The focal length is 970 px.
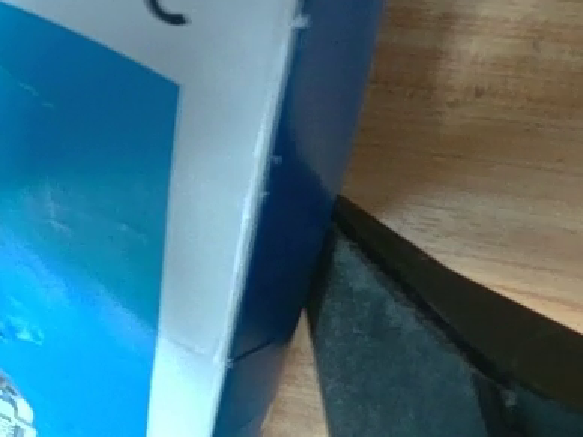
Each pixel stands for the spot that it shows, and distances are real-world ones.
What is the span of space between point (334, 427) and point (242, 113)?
55 mm

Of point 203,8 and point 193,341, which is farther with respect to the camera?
point 193,341

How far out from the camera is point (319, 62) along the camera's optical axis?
0.092 meters

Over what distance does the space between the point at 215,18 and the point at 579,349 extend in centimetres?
4.3

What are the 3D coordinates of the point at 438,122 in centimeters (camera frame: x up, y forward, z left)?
(1.3, 13.7, -1.9)

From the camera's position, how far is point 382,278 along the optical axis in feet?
0.360

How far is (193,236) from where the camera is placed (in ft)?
0.359

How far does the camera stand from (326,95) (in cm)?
10.0

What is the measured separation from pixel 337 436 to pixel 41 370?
4.6 centimetres

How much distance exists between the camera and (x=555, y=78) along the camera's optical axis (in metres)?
0.126

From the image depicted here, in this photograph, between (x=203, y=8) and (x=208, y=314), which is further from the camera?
(x=208, y=314)

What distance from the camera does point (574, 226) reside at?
142 millimetres

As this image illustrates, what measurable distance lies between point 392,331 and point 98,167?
1.39 inches

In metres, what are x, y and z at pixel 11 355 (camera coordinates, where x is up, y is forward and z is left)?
(-0.021, 0.147, 0.043)

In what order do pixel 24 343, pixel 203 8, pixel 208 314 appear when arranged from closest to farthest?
pixel 203 8
pixel 208 314
pixel 24 343

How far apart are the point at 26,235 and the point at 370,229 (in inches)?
1.70

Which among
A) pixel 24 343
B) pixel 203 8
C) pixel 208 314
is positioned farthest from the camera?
pixel 24 343

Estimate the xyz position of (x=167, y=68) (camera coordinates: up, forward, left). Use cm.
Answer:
(1.4, 9.1, 1.2)

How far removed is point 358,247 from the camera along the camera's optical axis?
120 millimetres

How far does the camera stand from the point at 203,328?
12.3cm

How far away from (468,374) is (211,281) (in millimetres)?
38

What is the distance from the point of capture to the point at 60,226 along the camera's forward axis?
0.382ft

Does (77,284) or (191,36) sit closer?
(191,36)
